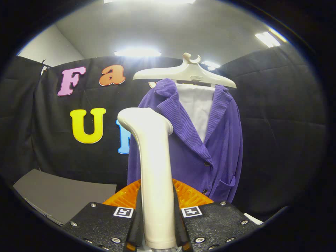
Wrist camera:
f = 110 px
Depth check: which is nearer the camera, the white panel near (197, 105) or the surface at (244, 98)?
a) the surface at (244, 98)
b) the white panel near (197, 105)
b

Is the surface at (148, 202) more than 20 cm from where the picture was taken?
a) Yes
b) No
b

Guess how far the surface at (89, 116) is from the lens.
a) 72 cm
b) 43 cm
a

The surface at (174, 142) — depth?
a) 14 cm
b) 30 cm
b

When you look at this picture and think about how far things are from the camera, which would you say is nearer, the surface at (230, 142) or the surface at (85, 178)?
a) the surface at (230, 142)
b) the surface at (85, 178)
a

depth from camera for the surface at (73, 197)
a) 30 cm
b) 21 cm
b

